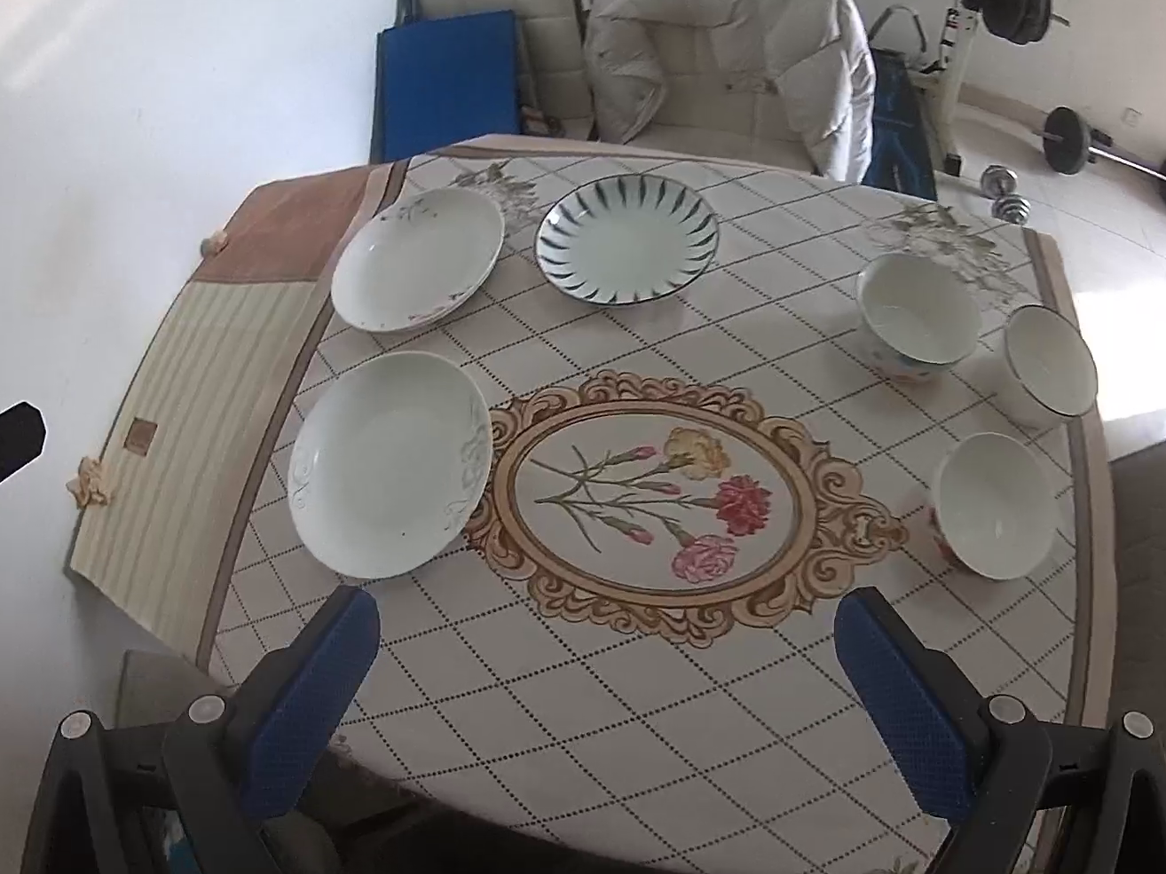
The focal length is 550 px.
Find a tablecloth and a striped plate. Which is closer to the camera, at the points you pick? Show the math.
Tablecloth: at (611, 720), depth ≈ 36.2 cm
Striped plate: at (626, 238), depth ≈ 53.7 cm
Compare the depths: 36.2 < 53.7
Closer to the camera: tablecloth
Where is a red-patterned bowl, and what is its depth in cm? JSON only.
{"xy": [999, 504], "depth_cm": 35.7}
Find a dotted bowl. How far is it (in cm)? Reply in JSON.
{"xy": [917, 316], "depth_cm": 43.2}
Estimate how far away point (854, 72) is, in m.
0.786
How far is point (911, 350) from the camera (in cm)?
42.3
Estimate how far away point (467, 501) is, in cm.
43.2
